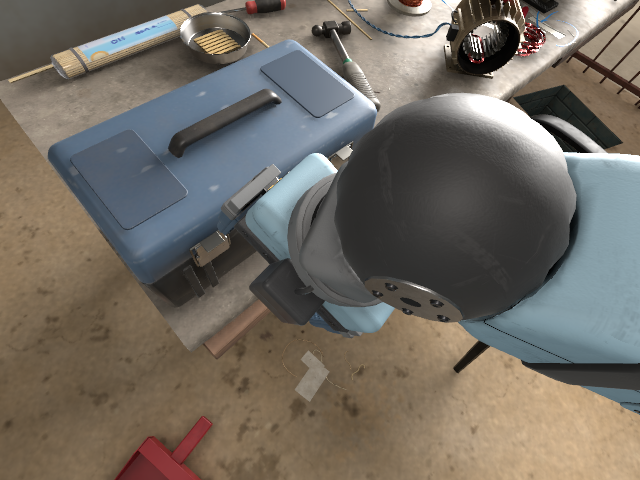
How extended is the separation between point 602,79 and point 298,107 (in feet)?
8.541

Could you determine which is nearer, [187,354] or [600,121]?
[187,354]

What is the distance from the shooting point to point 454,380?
125.9cm

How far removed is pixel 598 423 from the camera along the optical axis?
1.245m

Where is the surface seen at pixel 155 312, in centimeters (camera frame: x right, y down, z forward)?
(-58.9, 26.0, 125.5)

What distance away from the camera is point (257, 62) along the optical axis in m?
0.526

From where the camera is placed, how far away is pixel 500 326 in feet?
0.358

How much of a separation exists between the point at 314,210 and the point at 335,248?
0.102 feet

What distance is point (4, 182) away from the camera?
142.8 cm

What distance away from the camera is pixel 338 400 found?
3.892ft

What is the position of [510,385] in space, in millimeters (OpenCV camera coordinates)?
(692, 529, 1273)

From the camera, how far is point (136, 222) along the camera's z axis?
37.9 cm

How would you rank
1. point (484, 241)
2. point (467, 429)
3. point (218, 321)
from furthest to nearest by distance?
point (467, 429), point (218, 321), point (484, 241)

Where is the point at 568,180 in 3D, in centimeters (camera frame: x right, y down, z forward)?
(6.8, -1.6, 9.6)

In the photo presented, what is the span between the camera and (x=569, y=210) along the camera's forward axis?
3.92 inches

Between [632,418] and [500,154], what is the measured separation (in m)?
1.733

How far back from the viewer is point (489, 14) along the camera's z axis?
73.7cm

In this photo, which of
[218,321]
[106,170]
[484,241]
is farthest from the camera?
[218,321]

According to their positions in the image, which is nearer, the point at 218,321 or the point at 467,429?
the point at 218,321

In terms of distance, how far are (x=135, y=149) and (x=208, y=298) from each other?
0.763 feet

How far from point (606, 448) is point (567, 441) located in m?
0.140

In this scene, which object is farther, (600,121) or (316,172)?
(600,121)

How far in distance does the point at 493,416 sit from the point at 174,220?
1.294 meters
